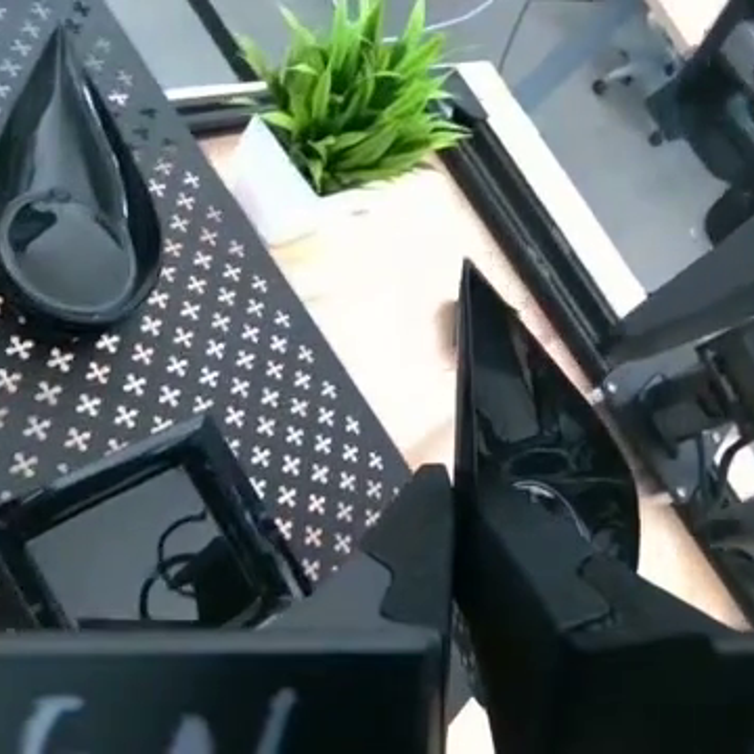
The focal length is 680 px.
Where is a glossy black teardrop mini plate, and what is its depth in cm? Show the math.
Position in the image: (72, 237)
Endpoints: (11, 114), (116, 324)
Size in the image = sqrt((116 - 11)^2 + (324 - 114)^2) = 235 px
Actual size: about 6.6 cm
Distance = focal length * actual size / size in the image = 680 * 6.6 / 235 = 19.1 cm
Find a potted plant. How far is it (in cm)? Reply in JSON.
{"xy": [352, 126], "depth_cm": 37.4}
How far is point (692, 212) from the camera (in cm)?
310.8
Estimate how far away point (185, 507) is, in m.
0.187
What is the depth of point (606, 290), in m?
0.673
